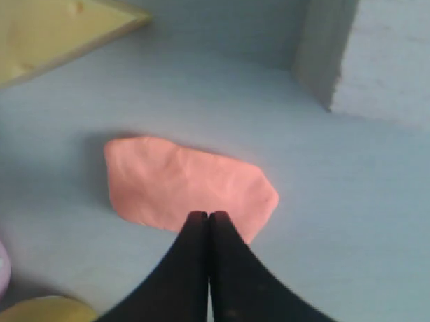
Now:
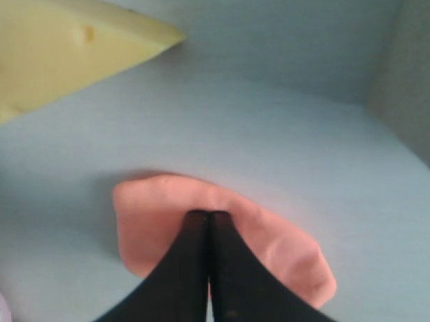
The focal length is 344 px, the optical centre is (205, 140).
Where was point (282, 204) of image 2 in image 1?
[233, 153]
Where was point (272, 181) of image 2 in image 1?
[225, 136]
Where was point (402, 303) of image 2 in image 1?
[320, 226]
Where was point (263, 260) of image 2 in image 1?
[222, 194]
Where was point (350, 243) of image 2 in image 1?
[280, 180]
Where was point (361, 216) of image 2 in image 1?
[284, 160]
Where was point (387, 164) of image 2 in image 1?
[297, 122]
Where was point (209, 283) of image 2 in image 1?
on the gripper
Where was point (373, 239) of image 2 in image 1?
[294, 176]
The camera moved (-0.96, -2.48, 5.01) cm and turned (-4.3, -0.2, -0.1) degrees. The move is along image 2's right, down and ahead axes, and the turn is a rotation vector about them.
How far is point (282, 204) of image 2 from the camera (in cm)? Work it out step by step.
In image 1: (233, 153)
Lens distortion: small
With the camera's turn undone = (233, 153) rotated by (4.3, 0.2, 0.1) degrees = (234, 127)
Shift in y = 127 - 204 = -77 px
Pixels from centre = 127 - 140 = -13 px
Depth = (focal length × move down - pixels from centre × move ahead) / shift = (344 × (-2.48) - (-13) × 5.01) / (-77) = (-853.12 - (-65.13)) / (-77) = -787.99 / (-77) = 10.2 cm
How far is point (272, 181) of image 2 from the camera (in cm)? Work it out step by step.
In image 1: (225, 136)
Lens distortion: small
With the camera's turn undone = (225, 136) rotated by (4.3, 0.2, 0.1) degrees = (226, 110)
Shift in y = 110 - 181 = -71 px
Pixels from centre = 110 - 140 = -30 px
Depth = (focal length × move down - pixels from centre × move ahead) / shift = (344 × (-2.48) - (-30) × 5.01) / (-71) = (-853.12 - (-150.3)) / (-71) = -702.82 / (-71) = 9.9 cm
